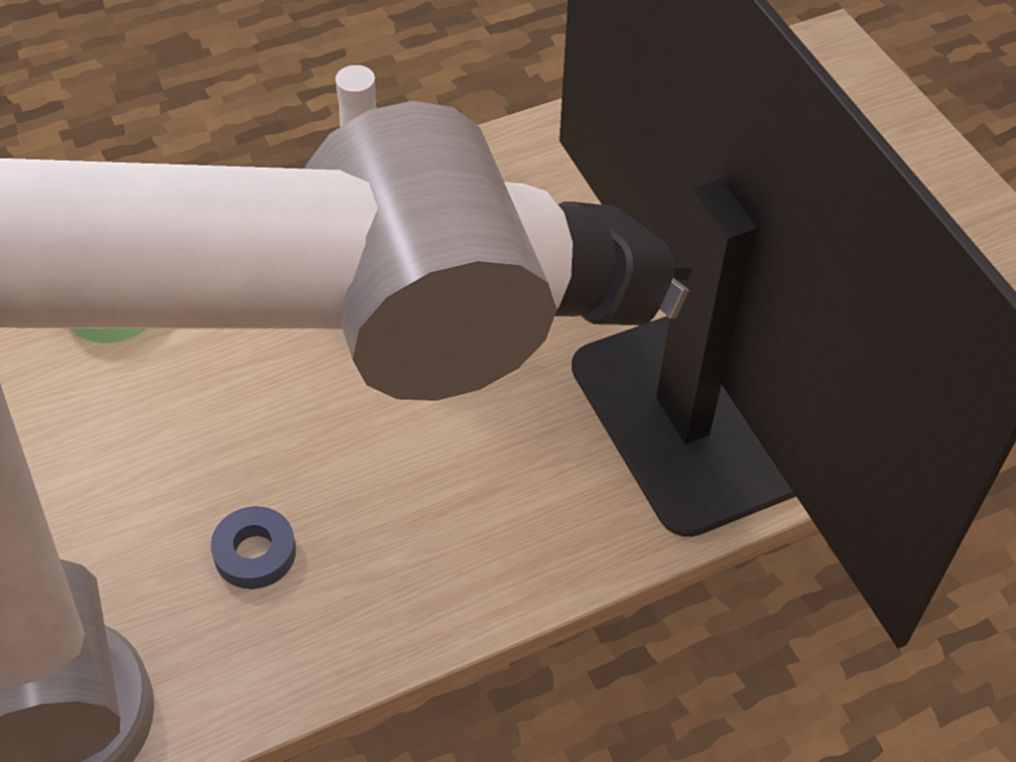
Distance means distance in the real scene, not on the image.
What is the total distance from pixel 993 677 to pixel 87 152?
5.512 ft

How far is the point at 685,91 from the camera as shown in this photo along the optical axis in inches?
43.32

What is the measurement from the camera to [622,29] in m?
1.169

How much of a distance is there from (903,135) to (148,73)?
1548 millimetres

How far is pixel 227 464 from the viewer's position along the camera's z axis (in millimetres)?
1262

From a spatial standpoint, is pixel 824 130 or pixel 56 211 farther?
pixel 824 130

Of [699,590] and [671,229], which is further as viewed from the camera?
[699,590]

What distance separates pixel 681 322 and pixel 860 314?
0.796ft

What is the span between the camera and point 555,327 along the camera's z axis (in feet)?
4.459

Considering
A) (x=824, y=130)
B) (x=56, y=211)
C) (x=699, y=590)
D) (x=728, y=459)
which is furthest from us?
(x=699, y=590)

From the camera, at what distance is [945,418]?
909 millimetres

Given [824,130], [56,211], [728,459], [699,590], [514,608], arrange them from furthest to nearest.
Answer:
[699,590], [728,459], [514,608], [824,130], [56,211]

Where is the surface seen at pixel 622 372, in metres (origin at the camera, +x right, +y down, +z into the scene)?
(0.105, -0.008, 1.317)

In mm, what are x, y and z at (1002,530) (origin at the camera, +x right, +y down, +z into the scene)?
(708, 214, 2061)

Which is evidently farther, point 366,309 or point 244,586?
point 244,586

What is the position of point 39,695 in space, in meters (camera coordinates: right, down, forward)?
(-0.318, 0.213, 0.976)

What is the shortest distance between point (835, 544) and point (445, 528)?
0.327 meters

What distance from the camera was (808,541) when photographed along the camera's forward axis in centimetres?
204.5

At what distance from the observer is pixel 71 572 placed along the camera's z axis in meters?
1.054

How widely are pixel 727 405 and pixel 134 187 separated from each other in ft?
2.362

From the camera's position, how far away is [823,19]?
64.25 inches

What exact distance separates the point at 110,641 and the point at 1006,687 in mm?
1274

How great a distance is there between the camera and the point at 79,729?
1.018 metres
